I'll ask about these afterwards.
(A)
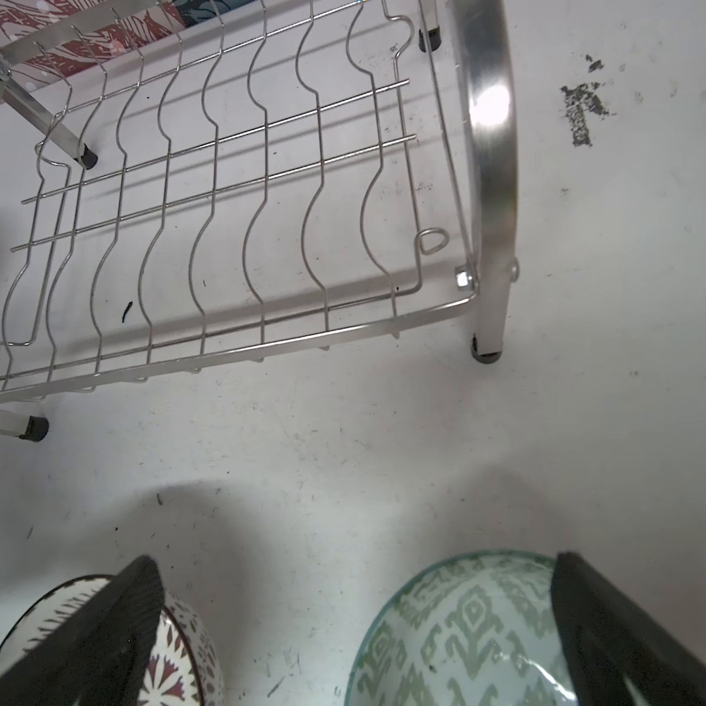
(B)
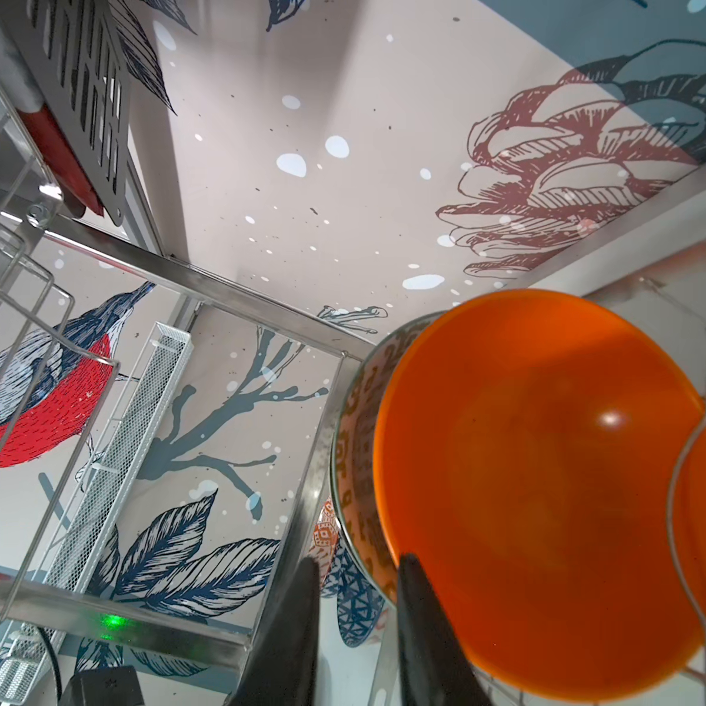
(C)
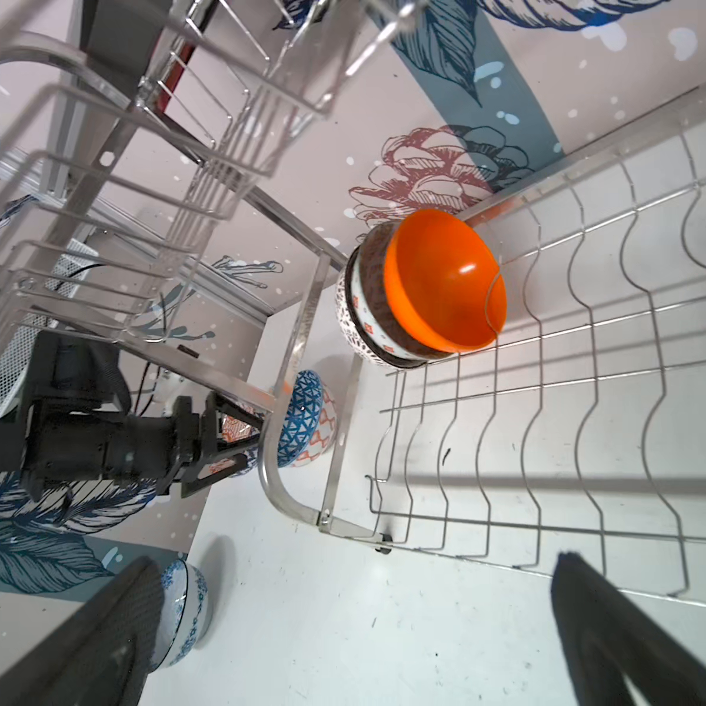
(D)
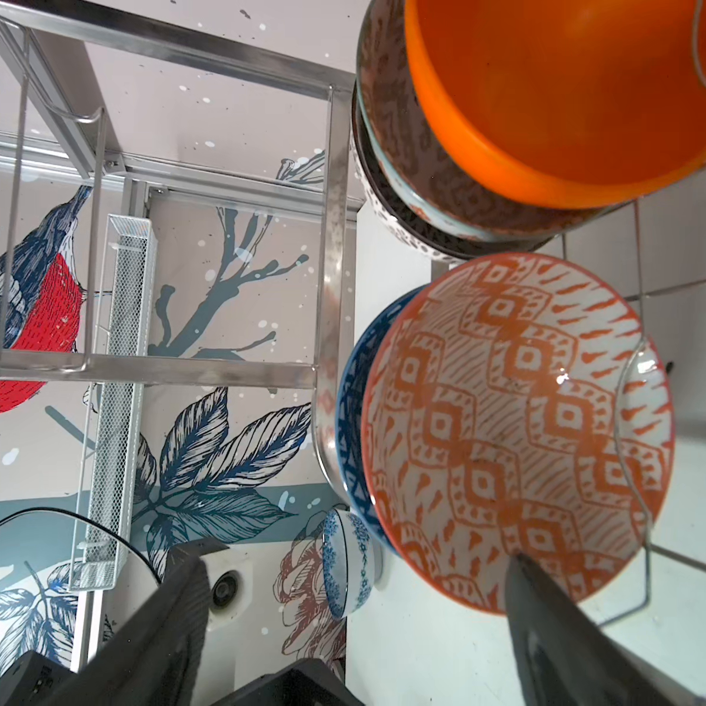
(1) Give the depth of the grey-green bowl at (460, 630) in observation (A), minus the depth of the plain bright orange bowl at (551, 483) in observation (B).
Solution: 1.6 in
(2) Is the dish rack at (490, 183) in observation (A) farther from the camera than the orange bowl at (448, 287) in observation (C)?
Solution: nope
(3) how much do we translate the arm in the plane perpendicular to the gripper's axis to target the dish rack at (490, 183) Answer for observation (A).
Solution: right: 1.5 in, then up: 3.0 in
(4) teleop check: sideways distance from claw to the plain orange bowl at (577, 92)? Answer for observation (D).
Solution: right: 3.1 in
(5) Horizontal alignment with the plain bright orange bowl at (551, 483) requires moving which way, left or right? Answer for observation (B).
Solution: right
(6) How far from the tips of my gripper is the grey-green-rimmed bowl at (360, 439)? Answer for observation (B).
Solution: 2.2 in
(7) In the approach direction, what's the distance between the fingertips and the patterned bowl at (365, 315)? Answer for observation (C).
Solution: 8.8 in
